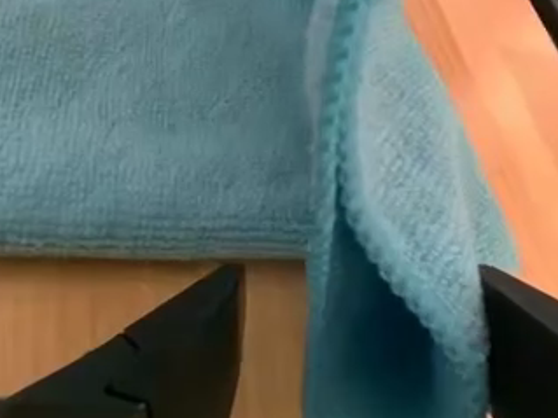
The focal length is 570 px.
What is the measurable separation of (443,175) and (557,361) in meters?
0.04

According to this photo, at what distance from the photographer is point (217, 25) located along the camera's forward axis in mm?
168

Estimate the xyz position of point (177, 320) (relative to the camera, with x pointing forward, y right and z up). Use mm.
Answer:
(78, -14, -15)

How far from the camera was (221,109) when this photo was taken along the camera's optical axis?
14.9cm

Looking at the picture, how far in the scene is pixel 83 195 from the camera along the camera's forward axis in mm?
123

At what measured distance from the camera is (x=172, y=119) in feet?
0.47

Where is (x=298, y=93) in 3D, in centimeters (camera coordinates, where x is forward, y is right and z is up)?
(16.0, 0.6, 3.3)

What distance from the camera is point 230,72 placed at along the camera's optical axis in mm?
158

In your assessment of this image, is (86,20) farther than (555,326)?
Yes

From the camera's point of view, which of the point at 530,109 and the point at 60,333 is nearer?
the point at 60,333

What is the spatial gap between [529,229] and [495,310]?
10.7 cm

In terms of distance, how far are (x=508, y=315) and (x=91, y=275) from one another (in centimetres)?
8.1

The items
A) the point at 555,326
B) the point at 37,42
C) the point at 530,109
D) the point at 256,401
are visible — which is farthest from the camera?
the point at 530,109

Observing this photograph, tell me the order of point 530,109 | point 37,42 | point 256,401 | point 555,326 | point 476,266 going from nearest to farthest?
point 555,326 < point 476,266 < point 256,401 < point 37,42 < point 530,109

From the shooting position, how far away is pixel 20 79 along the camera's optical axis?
135mm

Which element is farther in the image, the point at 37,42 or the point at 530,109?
the point at 530,109

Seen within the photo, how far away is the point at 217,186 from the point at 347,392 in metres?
0.06

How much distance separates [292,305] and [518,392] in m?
0.06

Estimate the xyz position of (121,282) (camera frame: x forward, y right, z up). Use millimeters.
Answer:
(120, -33, -15)

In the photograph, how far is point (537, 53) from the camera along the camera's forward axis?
0.25 m

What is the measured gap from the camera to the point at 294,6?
18.2 centimetres

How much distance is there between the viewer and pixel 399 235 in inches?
3.57
